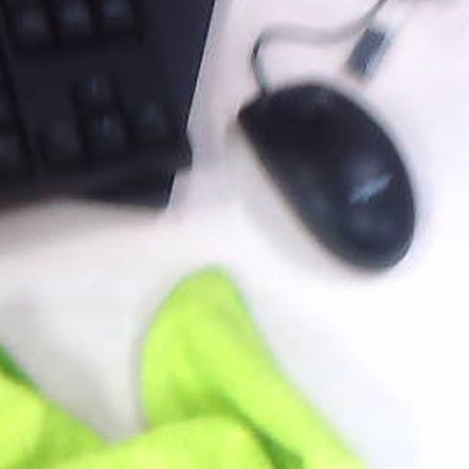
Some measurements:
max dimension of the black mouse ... 10.2 cm
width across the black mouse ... 5.5 cm
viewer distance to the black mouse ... 36.4 cm
